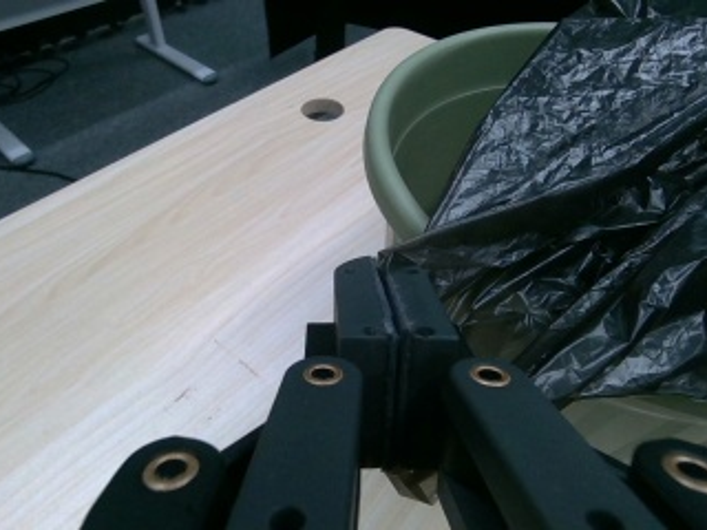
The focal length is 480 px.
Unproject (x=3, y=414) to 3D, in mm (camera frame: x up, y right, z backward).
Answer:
(-97, -228, -300)

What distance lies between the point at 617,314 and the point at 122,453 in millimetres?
288

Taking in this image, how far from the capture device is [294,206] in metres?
0.443

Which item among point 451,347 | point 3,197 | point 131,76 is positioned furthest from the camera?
point 131,76

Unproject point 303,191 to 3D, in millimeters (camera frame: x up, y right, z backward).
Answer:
(71, -48, -459)

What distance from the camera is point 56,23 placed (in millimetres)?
1960

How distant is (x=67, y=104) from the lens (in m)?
1.711

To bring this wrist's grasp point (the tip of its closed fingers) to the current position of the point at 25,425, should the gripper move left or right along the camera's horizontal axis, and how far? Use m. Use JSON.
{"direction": "left", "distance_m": 0.215}

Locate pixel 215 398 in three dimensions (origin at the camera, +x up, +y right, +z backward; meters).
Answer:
(-0.089, -0.092, -0.316)

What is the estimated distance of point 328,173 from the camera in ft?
1.565

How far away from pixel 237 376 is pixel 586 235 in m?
0.253

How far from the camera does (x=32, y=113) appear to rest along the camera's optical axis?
5.455ft

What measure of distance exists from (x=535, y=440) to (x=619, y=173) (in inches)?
4.73

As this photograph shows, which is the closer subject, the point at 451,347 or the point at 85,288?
the point at 451,347

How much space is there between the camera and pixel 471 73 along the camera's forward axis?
25.4cm

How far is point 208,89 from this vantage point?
180.9 centimetres

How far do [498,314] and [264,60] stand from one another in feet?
6.781

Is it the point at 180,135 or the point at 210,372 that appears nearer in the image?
the point at 210,372

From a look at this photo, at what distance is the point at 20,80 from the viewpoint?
180.8cm

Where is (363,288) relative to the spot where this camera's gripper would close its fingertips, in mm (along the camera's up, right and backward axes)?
(3, -3, 11)

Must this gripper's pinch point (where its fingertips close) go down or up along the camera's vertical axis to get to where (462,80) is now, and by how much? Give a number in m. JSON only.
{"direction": "up", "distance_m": 0.104}

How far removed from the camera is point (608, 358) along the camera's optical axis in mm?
106

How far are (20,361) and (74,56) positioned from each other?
2.100m

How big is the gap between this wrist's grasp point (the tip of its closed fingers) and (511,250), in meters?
0.049

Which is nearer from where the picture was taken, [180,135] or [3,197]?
[180,135]

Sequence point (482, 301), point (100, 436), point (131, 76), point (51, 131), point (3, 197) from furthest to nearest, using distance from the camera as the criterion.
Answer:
point (131, 76)
point (51, 131)
point (3, 197)
point (100, 436)
point (482, 301)

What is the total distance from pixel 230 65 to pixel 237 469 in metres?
2.110
